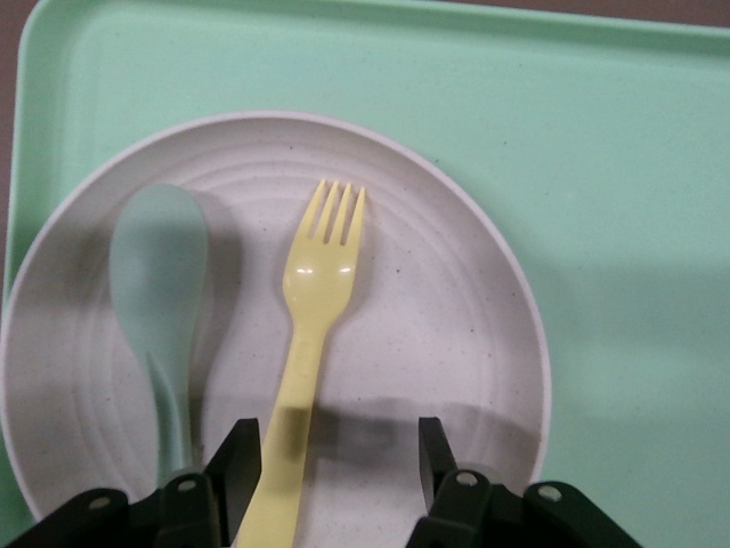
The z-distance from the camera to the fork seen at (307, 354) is 0.17 metres.
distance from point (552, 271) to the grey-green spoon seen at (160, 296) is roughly 0.15 metres
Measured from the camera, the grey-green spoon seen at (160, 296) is 0.15 metres away.
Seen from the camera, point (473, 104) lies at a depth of 0.17 metres.
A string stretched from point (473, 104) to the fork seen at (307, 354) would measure 0.12 metres.
